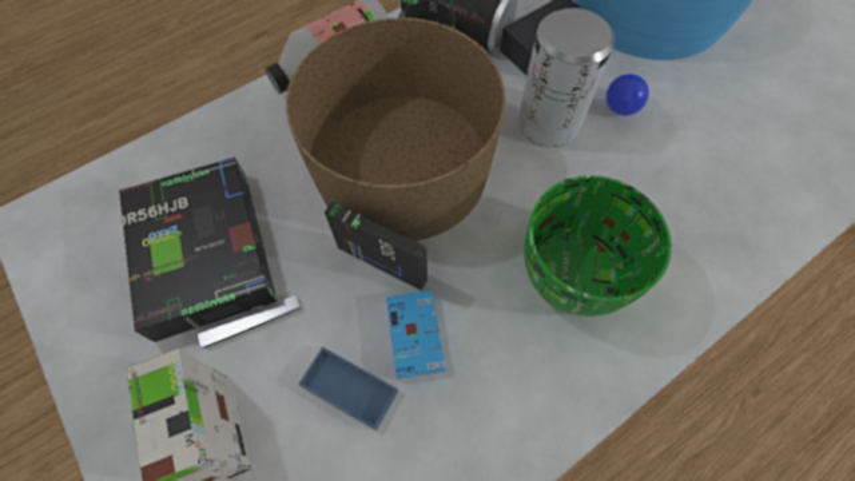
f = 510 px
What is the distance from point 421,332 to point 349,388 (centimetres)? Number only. 7.5
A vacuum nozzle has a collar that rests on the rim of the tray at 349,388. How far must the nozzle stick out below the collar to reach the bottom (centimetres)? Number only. 0.8
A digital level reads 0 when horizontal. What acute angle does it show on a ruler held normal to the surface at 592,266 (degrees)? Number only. 90
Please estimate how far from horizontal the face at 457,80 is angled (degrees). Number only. 87
